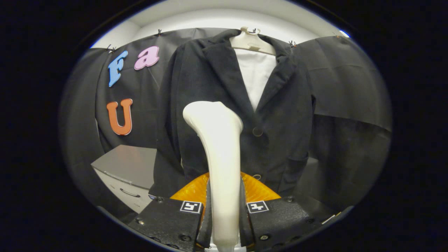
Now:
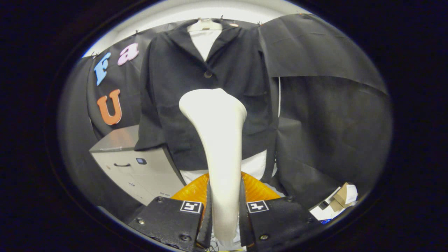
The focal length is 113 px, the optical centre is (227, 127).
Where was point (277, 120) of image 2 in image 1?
hidden
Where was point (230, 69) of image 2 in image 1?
[283, 123]
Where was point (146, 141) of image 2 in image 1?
[163, 191]
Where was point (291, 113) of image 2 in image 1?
[312, 152]
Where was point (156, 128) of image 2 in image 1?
[176, 177]
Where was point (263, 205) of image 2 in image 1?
on the gripper
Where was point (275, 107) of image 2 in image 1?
hidden
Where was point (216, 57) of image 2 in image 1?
[270, 103]
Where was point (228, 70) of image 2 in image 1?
[280, 126]
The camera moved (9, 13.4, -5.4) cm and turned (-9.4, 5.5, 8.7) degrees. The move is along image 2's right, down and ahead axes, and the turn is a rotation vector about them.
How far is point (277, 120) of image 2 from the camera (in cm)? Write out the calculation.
Match in image 1: hidden, so can't triangulate
Depth by eye ≈ 96.8 cm
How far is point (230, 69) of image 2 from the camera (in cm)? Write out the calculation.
Match in image 1: (283, 123)
Lens distortion: too large to triangulate
Depth by eye ≈ 29.4 cm
